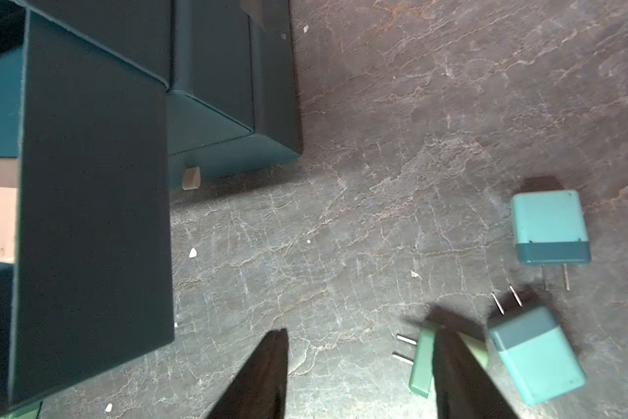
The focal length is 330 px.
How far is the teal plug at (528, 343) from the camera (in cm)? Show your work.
True size ≈ 4.0 cm
Endpoints: (501, 358), (560, 327)
Size in the image = √((560 - 501)² + (358 - 327)²) = 67 px
Distance = focal length · true size / size in the image = 330 · 4.0 / 67 = 19.7 cm
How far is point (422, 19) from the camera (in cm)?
30.6
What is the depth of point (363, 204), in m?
0.286
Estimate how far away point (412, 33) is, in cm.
30.6
